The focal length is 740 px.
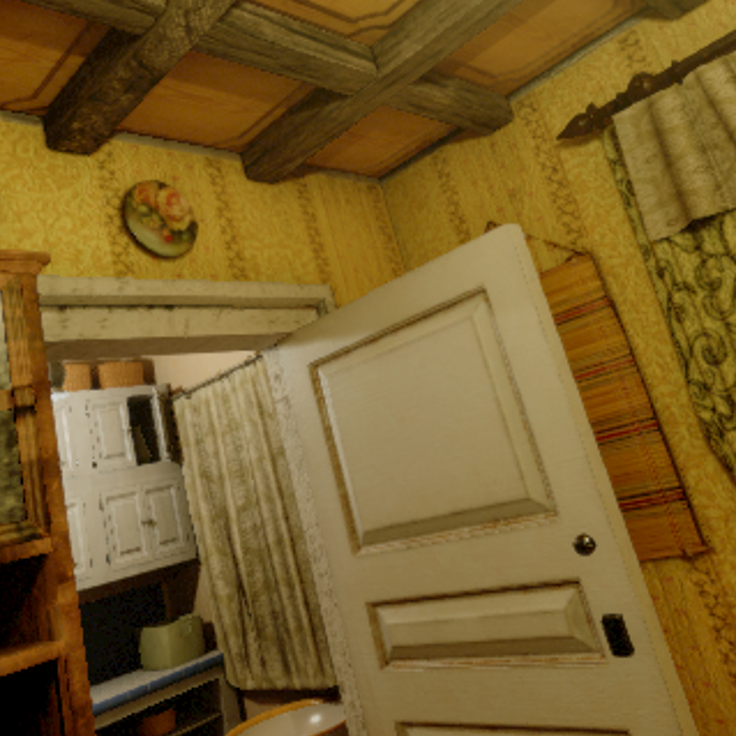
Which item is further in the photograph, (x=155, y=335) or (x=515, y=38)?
(x=515, y=38)

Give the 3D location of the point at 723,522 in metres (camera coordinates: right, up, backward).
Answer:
(1.20, -0.50, -2.71)

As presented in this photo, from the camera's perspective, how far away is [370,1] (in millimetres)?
2212

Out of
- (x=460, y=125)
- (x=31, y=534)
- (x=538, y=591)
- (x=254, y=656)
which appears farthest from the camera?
(x=254, y=656)

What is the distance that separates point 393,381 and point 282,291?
609 millimetres

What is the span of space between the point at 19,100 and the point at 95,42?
0.37m

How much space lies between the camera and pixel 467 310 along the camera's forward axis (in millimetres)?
2316

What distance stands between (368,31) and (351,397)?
127 centimetres

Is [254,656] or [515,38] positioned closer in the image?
[515,38]

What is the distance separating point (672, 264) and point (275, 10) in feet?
5.18

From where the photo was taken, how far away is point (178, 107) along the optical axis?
2510mm

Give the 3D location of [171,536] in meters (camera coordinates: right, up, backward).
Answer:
(-1.22, -1.00, -4.67)

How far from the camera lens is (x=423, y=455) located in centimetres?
246

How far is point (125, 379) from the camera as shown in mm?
4854

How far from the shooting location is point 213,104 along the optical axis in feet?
8.39

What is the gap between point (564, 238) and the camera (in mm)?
2999

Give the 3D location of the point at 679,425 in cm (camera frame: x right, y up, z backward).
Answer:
(110, -18, -278)

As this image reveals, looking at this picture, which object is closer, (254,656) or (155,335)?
(155,335)

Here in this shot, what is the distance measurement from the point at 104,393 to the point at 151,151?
92.1 inches

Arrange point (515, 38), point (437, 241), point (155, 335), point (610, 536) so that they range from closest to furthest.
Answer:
point (610, 536)
point (155, 335)
point (515, 38)
point (437, 241)

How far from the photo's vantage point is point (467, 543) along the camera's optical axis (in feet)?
7.78

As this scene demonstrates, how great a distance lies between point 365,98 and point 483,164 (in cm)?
84

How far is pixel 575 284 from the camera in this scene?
2955 millimetres
